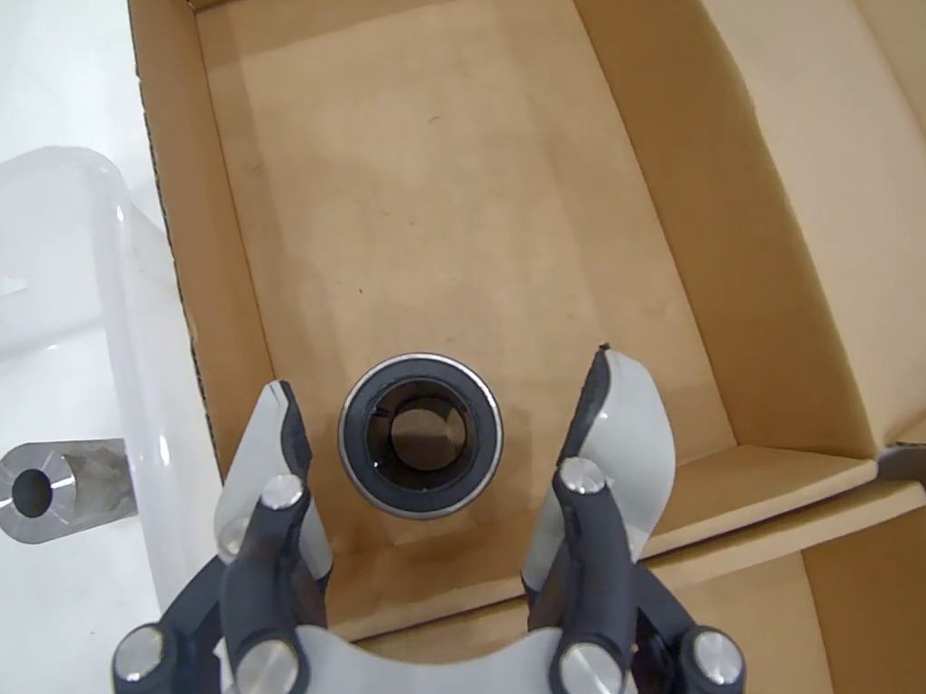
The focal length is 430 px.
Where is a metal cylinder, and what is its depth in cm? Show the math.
Position in the image: (59, 488)
Edge pixels: (50, 441), (69, 535)
Span in the image = sqrt((69 - 50)^2 + (535 - 441)^2) = 96 px
Physical span ≈ 3.6 cm
Depth = focal length * physical span / span in the image = 430 * 3.6 / 96 = 16.1 cm
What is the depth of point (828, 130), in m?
0.160
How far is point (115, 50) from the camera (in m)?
0.227
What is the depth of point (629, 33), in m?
0.191
